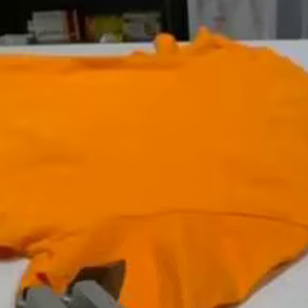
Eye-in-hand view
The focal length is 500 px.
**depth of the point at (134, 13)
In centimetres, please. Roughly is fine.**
203 cm

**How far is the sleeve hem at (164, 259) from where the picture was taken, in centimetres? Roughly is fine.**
32 cm

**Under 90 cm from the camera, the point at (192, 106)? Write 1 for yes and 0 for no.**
1

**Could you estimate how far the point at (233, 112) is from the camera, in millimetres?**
515 mm

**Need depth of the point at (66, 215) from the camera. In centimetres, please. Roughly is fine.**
38 cm

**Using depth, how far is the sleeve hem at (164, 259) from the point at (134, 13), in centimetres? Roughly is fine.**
183 cm

